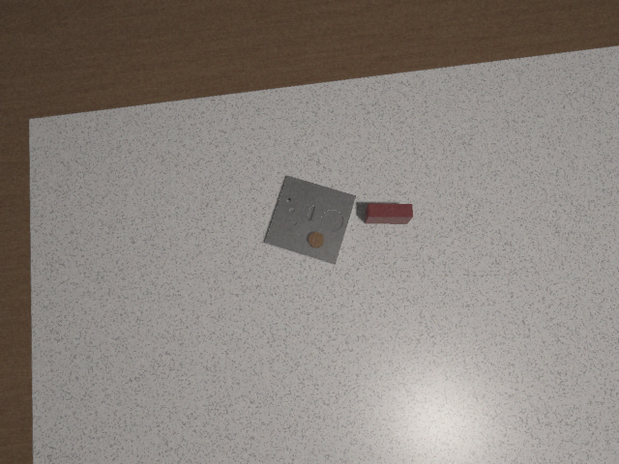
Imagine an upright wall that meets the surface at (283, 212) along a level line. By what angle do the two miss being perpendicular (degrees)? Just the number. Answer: 1
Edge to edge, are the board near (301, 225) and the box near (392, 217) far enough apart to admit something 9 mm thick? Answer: yes
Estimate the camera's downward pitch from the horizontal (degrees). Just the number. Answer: 78
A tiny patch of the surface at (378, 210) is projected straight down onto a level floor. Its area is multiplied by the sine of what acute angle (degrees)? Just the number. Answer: 90
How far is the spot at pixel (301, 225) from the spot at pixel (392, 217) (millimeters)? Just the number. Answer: 126
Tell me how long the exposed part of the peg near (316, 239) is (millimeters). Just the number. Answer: 9
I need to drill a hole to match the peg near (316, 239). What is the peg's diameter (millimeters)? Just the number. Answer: 21
